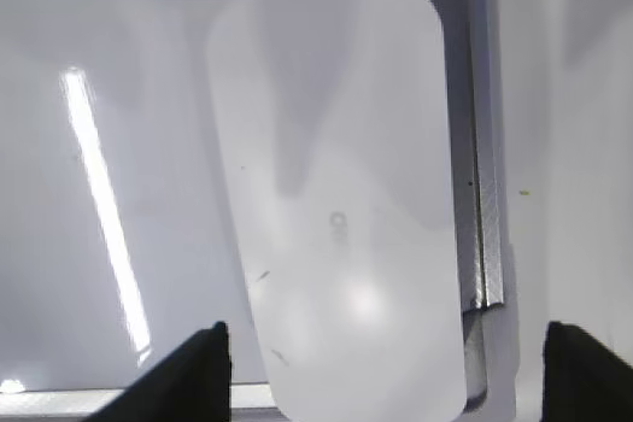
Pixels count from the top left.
| EE vertical move in image to aim at the eraser at pixel (338, 204) | up |
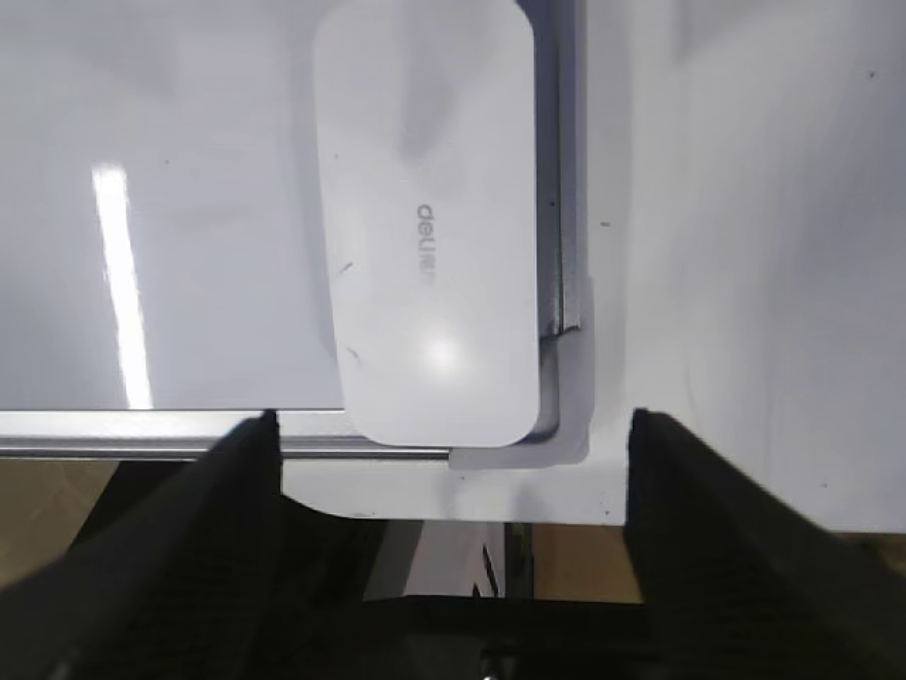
| EE vertical move in image to aim at the eraser at pixel (429, 213) | up |
